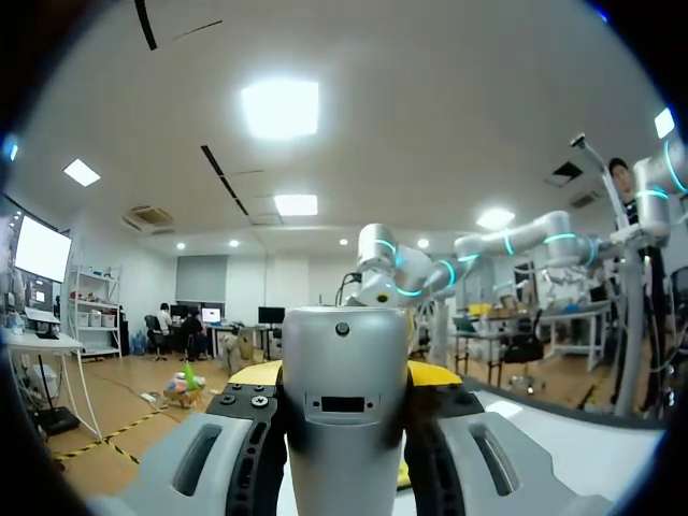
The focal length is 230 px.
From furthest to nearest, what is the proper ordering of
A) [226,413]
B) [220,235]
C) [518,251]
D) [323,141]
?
[220,235] > [323,141] > [518,251] > [226,413]

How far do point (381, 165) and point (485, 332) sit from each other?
2.201m

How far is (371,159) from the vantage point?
231.3 cm

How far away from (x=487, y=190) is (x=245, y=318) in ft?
16.654

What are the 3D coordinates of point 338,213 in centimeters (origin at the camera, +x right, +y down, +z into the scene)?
(-18.4, -85.1, 362.5)

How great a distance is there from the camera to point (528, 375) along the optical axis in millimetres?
1871

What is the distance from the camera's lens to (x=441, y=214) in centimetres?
369.8

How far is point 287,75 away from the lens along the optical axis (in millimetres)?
1183

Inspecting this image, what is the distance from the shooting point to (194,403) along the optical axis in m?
1.643

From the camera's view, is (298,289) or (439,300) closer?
(439,300)

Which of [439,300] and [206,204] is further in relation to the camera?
[206,204]

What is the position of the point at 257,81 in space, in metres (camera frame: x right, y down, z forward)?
(-0.682, -1.373, 1.168)

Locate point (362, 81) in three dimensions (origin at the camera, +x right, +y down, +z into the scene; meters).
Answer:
(0.101, -1.395, 1.299)

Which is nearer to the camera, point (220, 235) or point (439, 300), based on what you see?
point (439, 300)

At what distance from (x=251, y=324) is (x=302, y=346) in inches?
194.26

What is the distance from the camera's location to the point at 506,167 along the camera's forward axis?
2204mm

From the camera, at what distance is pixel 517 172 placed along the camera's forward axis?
2.264 metres

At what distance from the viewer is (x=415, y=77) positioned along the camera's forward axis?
123.8 centimetres

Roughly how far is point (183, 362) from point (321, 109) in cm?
449.6

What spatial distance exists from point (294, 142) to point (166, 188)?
193.6cm

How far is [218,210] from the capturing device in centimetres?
308.9

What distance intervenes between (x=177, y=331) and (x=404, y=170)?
194.16 inches

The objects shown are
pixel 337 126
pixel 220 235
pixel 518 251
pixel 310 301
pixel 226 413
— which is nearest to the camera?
pixel 226 413
